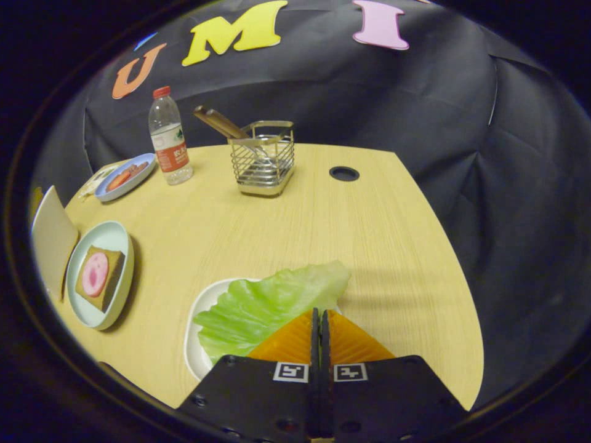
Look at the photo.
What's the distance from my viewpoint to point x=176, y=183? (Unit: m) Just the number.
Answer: 0.337
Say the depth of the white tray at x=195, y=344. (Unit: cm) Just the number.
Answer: 13.0
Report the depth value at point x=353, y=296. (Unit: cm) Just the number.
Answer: 17.2
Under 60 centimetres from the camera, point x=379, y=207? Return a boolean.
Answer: true
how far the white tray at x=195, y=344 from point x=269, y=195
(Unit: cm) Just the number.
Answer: 25.1
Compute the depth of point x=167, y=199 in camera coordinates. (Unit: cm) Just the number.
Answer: 31.6
